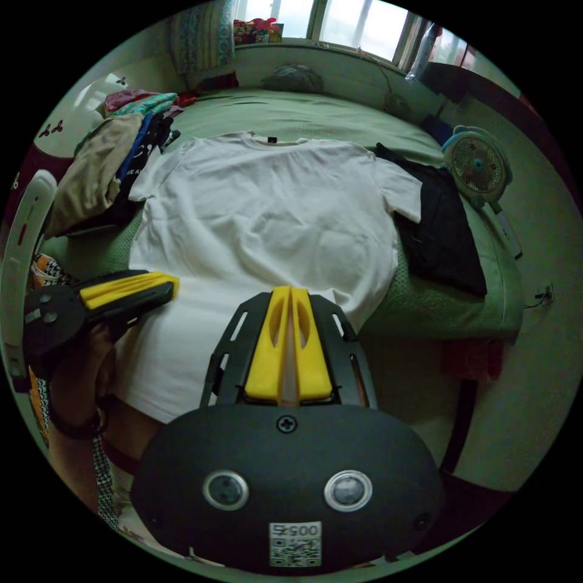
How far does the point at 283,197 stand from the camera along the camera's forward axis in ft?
0.885

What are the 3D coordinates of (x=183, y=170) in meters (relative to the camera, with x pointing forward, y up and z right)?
(0.282, 0.292, -0.256)

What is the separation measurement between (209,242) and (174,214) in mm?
117

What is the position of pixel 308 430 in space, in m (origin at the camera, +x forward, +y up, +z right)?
(0.043, -0.042, 0.005)

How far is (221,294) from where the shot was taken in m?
0.213

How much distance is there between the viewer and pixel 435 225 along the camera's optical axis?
0.272m

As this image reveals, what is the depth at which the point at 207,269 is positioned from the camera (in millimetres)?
229

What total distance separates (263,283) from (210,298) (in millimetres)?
74

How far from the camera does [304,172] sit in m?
0.291

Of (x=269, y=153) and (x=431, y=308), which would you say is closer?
(x=431, y=308)

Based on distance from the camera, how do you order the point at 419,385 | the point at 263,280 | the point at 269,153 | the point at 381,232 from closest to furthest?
the point at 263,280 < the point at 381,232 < the point at 269,153 < the point at 419,385

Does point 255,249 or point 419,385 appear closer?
point 255,249

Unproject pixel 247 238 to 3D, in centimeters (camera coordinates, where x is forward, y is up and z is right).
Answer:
(24.0, 8.5, -6.8)

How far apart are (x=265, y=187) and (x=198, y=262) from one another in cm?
18.1

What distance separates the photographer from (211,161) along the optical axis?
293 millimetres

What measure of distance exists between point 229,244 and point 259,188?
128mm

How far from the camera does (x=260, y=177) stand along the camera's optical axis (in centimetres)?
28.2

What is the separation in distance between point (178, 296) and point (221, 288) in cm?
6.4

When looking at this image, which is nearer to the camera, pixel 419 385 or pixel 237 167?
pixel 237 167

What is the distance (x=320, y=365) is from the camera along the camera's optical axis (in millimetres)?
70

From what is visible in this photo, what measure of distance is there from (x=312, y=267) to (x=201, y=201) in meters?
0.239

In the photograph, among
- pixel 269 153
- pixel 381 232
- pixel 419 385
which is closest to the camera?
pixel 381 232

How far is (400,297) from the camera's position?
0.250m
